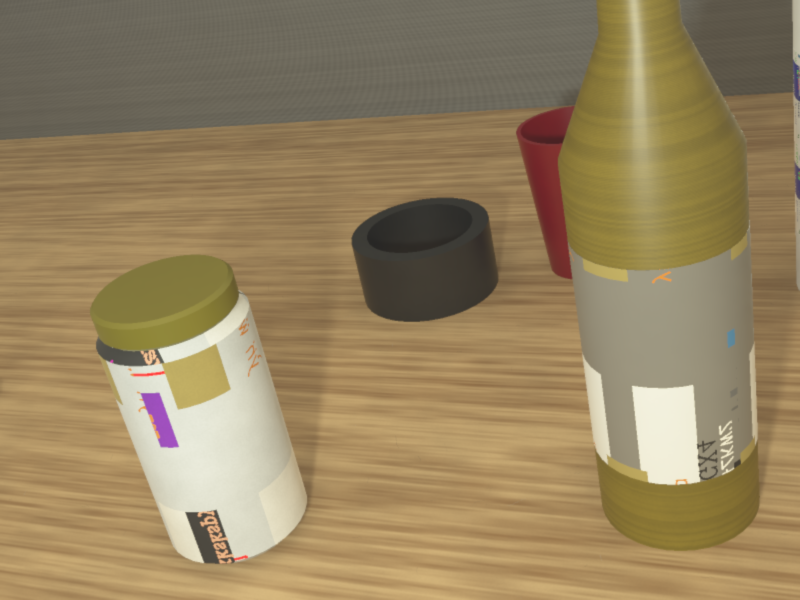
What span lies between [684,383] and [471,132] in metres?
0.618

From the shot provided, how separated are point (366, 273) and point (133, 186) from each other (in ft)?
1.453

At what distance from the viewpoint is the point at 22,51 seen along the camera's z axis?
4.084 feet

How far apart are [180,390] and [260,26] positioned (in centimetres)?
71.4

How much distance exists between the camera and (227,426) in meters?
0.501

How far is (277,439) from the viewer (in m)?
0.530

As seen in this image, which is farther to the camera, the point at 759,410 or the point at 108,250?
the point at 108,250

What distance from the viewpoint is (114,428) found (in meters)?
0.679

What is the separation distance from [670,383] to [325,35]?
2.445 feet

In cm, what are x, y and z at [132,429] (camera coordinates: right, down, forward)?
(-13.0, 6.3, 51.0)

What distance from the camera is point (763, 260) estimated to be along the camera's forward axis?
706 mm

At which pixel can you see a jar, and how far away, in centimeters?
(200, 407), 49.1 centimeters

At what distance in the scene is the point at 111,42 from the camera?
1193 millimetres

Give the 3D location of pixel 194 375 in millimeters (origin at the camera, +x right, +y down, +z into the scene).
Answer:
(-95, 35, 484)

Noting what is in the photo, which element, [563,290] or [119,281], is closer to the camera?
[119,281]

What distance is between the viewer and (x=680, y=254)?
16.34 inches

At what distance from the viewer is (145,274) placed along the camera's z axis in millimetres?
518

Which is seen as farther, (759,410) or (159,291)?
(759,410)
